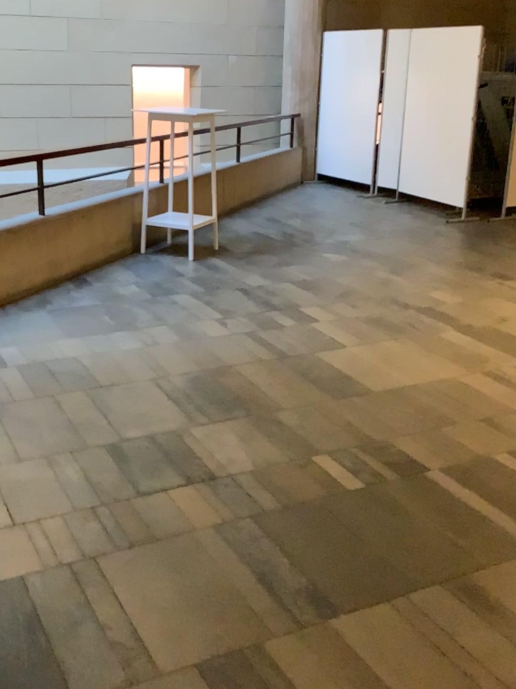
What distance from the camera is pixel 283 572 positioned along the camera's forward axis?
9.00 ft

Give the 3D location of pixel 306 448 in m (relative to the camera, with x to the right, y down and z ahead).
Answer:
(0.21, 0.45, 3.60)

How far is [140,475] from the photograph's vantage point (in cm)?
332

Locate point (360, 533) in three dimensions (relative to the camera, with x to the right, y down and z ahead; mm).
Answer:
(362, 667, 2983)

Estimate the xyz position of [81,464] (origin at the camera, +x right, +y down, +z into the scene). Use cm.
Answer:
(-72, 48, 338)

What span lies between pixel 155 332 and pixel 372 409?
149cm

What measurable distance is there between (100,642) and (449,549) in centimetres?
123

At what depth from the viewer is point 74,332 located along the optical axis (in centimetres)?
481

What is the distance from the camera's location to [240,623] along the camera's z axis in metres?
2.50

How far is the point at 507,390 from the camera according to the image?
4273mm

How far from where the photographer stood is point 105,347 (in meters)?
4.61

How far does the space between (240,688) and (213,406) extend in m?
1.84

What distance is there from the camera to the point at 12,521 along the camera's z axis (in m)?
2.96

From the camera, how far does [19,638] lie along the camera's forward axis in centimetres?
240

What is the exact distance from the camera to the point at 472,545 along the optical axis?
2.94m
